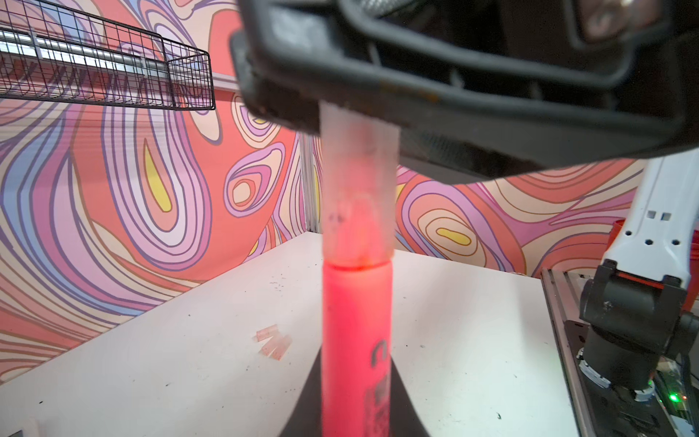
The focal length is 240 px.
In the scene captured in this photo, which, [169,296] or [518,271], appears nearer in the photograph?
[169,296]

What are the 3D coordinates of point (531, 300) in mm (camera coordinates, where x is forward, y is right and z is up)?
(489, 358, -161)

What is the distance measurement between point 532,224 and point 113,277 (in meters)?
0.925

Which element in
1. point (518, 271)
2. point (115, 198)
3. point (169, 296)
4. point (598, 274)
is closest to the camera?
point (598, 274)

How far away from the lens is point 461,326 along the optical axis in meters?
0.432

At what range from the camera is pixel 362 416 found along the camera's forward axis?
0.178ft

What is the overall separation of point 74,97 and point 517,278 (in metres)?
0.917

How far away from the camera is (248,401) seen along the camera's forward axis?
32.0 cm

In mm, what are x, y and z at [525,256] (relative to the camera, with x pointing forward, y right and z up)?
(619, 439, -100)

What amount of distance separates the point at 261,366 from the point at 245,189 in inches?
19.12

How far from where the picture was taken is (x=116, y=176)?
482 millimetres

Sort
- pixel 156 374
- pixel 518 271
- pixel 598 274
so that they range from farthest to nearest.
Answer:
pixel 518 271
pixel 156 374
pixel 598 274

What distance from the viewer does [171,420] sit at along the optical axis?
0.302 meters

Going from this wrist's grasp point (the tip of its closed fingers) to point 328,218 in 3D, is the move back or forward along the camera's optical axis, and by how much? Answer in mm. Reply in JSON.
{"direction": "back", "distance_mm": 44}

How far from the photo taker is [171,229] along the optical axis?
56.7 cm

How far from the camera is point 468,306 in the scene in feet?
1.578

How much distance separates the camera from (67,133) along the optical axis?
0.425 m

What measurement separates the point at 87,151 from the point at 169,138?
0.138 m

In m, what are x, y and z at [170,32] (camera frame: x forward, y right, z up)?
(0.531, -0.396, 0.369)

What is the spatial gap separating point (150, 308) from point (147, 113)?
0.396 m

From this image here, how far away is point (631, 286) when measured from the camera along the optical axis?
10.83 inches

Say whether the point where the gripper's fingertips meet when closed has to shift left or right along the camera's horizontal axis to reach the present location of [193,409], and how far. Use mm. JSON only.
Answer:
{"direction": "left", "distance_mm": 203}

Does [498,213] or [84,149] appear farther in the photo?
[498,213]

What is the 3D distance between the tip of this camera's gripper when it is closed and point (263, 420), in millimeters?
296

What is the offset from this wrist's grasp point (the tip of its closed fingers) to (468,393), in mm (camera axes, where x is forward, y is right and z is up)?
(227, 153, -168)

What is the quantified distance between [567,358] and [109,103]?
812 millimetres

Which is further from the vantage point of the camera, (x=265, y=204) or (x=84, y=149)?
(x=265, y=204)
